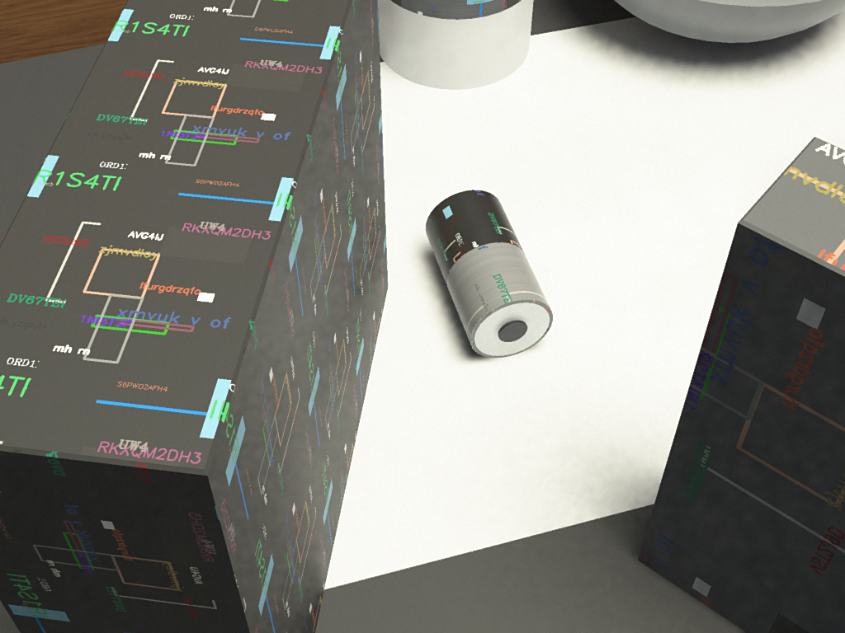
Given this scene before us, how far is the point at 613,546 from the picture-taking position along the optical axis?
0.390 m

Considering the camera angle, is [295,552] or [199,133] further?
[295,552]

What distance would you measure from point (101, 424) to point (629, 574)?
8.56 inches

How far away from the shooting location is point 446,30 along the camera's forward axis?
0.522 meters

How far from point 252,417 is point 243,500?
0.71 inches

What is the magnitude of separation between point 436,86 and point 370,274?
0.168 meters

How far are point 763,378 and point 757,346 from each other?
0.011 metres

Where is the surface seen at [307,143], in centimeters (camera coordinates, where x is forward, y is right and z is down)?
(27.7, -2.8, -4.2)

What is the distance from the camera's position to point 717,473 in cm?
32.6

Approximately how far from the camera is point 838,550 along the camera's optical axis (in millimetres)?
312

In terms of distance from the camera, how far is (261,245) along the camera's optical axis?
0.255m

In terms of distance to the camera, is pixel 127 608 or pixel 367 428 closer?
pixel 127 608

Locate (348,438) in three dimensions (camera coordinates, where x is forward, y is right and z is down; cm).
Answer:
(39.8, -2.6, 4.2)

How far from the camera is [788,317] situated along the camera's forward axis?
270 millimetres

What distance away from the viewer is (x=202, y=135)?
278 mm

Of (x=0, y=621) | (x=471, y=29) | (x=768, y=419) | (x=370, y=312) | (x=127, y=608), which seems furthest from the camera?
(x=471, y=29)

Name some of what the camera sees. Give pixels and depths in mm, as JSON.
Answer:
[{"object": "battery", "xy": [488, 274], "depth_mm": 427}]

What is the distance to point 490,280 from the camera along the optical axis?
0.425 meters
